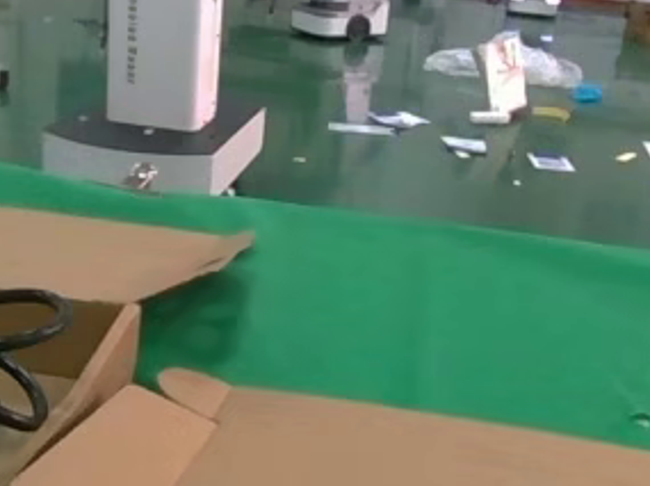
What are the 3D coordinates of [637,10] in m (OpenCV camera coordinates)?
(2.191, -1.636, 6.191)

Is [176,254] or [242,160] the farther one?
[242,160]

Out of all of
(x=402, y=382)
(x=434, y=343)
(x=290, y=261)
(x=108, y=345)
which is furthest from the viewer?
(x=290, y=261)

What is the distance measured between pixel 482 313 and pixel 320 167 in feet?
8.81

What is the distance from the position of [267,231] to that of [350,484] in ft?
1.15

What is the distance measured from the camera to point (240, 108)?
2974mm

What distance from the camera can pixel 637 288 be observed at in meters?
0.70

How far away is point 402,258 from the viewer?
71.5cm

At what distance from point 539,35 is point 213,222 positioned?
5.83 m

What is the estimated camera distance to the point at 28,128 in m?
3.48

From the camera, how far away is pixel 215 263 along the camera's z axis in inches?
22.03

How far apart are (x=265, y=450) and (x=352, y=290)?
8.99 inches

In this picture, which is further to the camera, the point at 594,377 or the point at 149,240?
the point at 149,240

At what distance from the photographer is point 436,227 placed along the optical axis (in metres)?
0.78

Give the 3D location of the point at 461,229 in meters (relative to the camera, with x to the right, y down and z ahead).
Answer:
(0.119, -0.013, 0.784)

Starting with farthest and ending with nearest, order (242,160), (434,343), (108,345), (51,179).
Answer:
(242,160)
(51,179)
(434,343)
(108,345)

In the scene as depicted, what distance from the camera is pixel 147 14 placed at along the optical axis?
2511 millimetres

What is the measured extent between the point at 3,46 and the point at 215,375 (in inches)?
180.73

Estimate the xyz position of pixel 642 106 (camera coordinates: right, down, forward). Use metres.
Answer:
(1.644, -0.714, 4.617)

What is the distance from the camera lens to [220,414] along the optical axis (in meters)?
0.48

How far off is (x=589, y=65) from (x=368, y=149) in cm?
248.0

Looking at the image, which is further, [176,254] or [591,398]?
[176,254]

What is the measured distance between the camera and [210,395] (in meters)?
0.50
